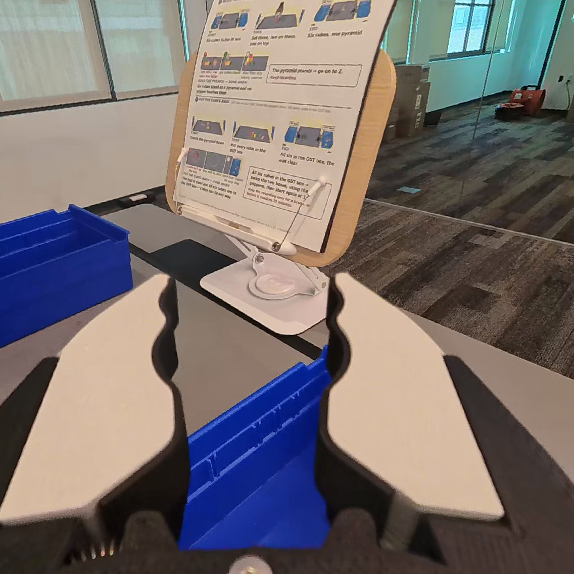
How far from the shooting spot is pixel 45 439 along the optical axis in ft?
0.226

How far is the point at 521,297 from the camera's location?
78.55 inches

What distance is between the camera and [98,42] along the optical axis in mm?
2842

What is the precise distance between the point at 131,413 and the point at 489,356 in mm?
536

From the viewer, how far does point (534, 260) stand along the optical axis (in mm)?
2320

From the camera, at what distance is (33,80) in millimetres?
2609

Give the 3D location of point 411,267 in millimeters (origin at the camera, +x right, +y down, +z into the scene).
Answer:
(660, -92, 2259)

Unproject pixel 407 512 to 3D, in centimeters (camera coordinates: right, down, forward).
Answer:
(1.8, 3.5, 6.3)

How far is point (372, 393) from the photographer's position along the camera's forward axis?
83mm

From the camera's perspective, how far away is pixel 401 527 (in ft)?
0.211

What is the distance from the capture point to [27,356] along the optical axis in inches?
20.50

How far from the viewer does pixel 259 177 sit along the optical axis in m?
0.512

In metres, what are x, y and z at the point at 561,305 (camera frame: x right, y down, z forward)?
(1.220, 0.094, 1.930)
